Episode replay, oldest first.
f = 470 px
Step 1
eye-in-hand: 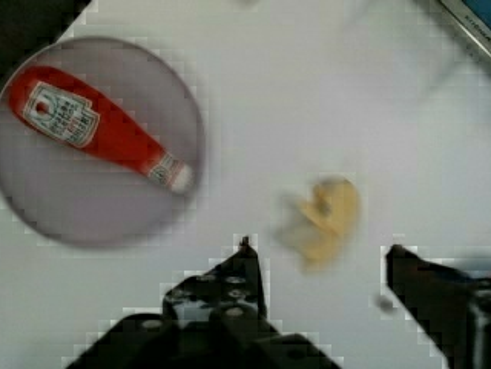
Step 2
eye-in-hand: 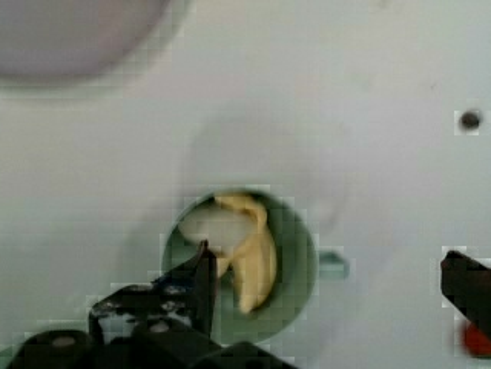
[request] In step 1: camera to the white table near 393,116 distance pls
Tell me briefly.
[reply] Maybe 57.5 cm.
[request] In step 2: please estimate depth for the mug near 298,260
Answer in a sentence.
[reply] I'd say 40.2 cm.
